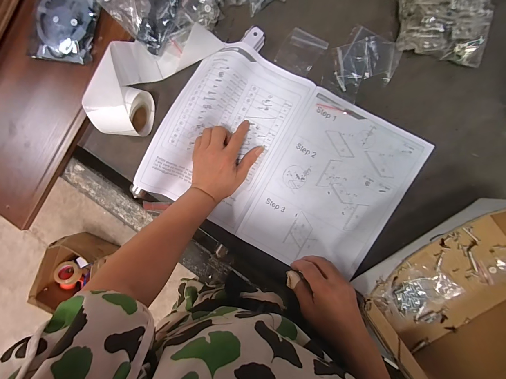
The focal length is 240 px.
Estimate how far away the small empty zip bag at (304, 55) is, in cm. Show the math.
Opposite edges: (281, 43), (316, 61)
Actual span ≈ 6.2 cm
Span in pixels = sqrt((316 - 281)^2 + (61 - 43)^2) = 39 px
Distance = focal length * actual span / span in pixels = 240 * 6.2 / 39 = 38.2 cm
